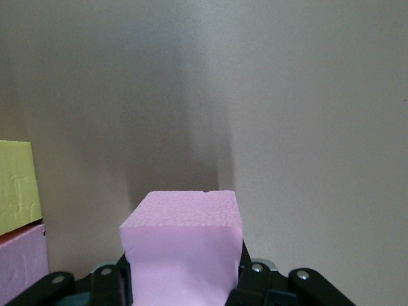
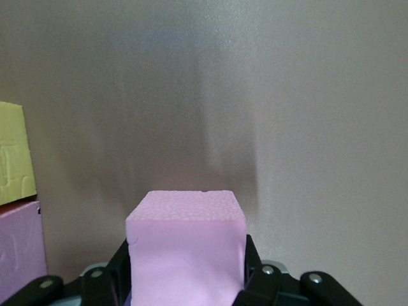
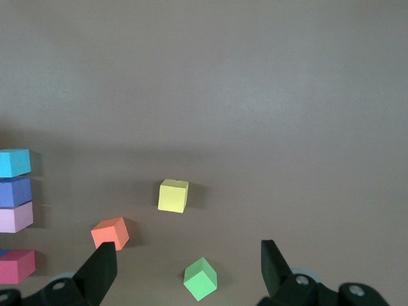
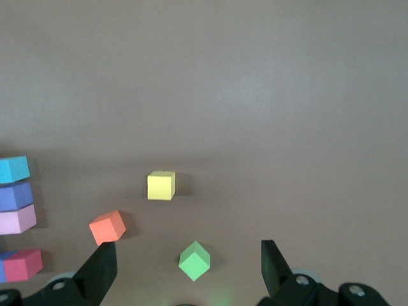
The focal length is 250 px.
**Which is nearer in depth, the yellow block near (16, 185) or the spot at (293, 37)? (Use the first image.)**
That would be the yellow block near (16, 185).

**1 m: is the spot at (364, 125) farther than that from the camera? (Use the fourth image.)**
No.

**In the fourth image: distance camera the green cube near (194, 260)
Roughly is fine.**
It's 0.64 m away.

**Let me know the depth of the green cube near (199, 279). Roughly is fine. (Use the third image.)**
Estimated at 0.59 m.

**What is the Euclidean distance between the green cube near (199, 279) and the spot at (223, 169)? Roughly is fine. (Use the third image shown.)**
About 0.27 m apart.

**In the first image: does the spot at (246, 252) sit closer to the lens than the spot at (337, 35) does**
Yes.

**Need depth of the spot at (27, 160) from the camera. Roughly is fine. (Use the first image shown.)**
I'd say 0.20 m.

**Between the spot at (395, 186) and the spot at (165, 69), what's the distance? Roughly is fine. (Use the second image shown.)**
0.19 m or so.

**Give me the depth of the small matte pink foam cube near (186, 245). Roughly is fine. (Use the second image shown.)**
The small matte pink foam cube near (186, 245) sits about 0.12 m away.

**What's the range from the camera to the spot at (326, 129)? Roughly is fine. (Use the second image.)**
About 0.18 m.

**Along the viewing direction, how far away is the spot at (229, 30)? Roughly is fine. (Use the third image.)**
Depth: 0.56 m.

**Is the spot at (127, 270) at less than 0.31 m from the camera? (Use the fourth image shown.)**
No.

